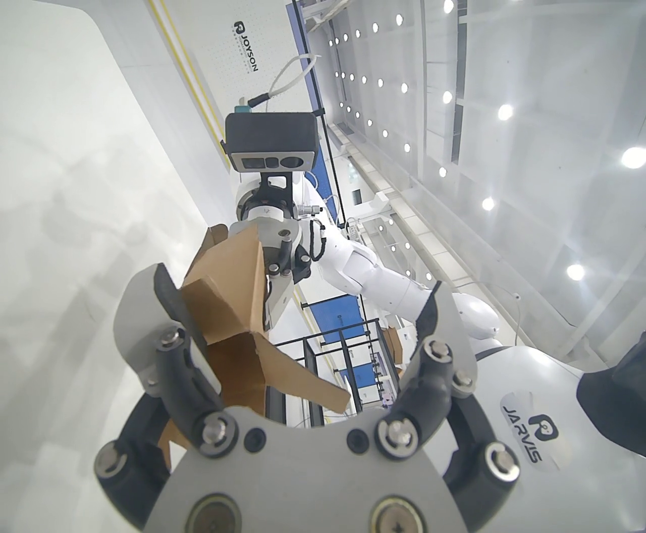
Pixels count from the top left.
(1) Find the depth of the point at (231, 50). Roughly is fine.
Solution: approximately 2.2 m
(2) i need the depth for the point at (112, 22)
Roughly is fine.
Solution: approximately 1.3 m
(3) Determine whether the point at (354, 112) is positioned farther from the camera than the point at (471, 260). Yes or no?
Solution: yes
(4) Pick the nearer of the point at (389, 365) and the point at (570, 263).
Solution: the point at (389, 365)
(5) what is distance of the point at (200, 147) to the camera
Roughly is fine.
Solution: approximately 2.1 m
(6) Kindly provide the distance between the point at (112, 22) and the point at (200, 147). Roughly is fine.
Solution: approximately 1.0 m
